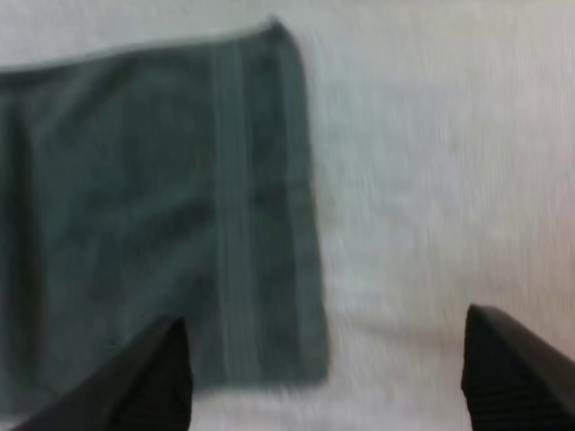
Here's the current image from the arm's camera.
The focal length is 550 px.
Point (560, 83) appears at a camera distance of 39.1 centimeters.
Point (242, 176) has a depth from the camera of 40.5 centimeters.
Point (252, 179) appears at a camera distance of 40.4 centimeters.
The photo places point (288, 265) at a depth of 38.5 centimeters.
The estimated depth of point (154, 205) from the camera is 40.6 centimeters.
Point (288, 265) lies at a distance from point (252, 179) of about 7.1 centimeters.
